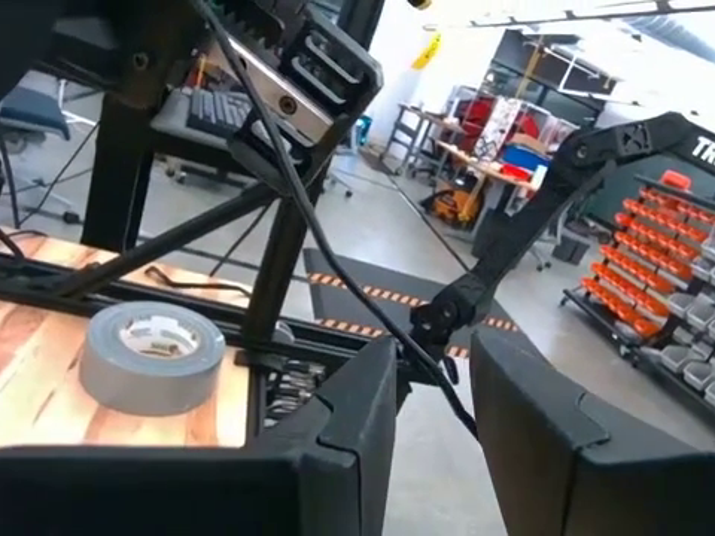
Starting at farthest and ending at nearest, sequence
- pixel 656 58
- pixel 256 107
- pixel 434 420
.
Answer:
pixel 656 58 → pixel 434 420 → pixel 256 107

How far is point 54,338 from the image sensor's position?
545 millimetres

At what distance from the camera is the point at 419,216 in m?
4.62

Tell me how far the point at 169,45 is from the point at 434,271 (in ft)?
11.43

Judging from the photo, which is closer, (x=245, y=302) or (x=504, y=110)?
(x=245, y=302)

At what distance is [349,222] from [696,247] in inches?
97.87

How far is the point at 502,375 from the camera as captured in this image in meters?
0.08

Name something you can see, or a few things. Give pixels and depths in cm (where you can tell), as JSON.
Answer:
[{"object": "grey tape roll", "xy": [151, 350], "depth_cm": 51.7}, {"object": "thin black strand", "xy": [414, 350]}]

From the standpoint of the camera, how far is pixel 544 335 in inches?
126.31

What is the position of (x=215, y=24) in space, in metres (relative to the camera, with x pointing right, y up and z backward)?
(-0.042, 0.072, -0.146)

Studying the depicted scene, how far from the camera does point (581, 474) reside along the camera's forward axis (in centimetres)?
5.7

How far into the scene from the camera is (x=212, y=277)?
30.68 inches

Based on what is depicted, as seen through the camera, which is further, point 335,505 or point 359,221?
point 359,221

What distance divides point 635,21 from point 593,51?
0.45 meters

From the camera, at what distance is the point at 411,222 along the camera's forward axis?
15.374ft

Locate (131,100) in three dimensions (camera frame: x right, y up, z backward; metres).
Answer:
(-0.071, 0.053, -0.155)

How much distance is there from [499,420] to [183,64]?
13.9 centimetres

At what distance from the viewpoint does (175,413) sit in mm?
501
